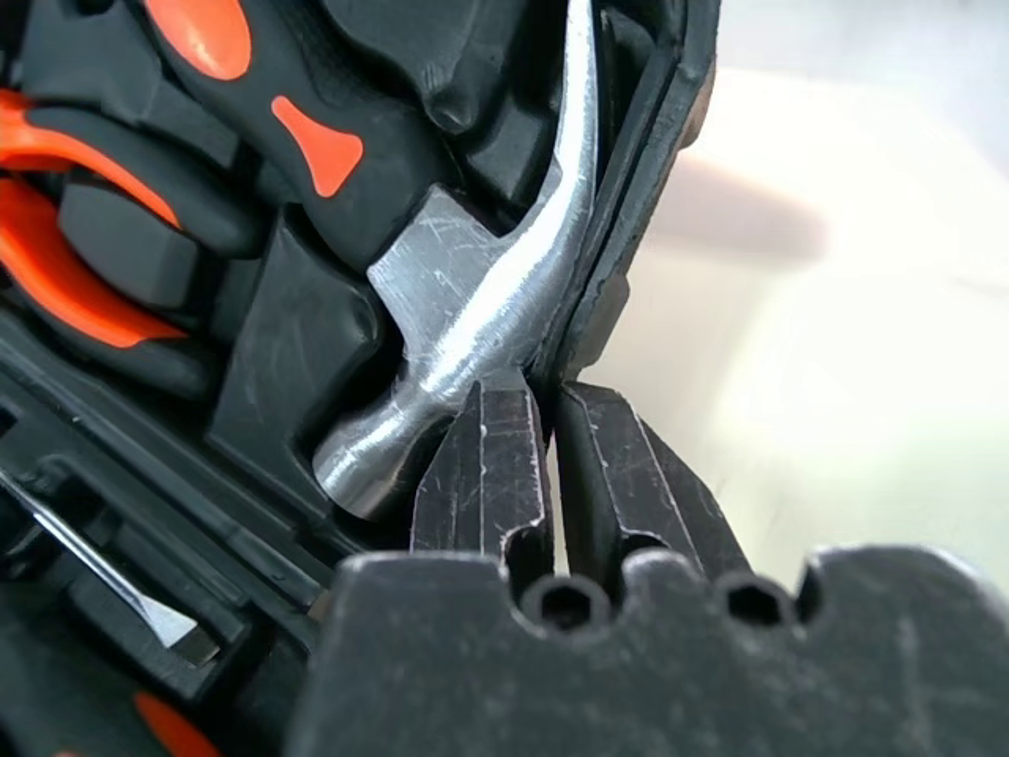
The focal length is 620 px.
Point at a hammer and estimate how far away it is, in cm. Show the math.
Location: (470, 295)
Opposite edges: (415, 216), (553, 319)
Span in the image = √((553 - 415)² + (319 - 216)²) = 172 px
True span ≈ 2.7 cm
Depth = focal length · true span / span in the image = 620 · 2.7 / 172 = 9.7 cm
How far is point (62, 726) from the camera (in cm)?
12.4
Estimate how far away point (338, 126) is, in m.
0.11
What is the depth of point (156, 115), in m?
0.11
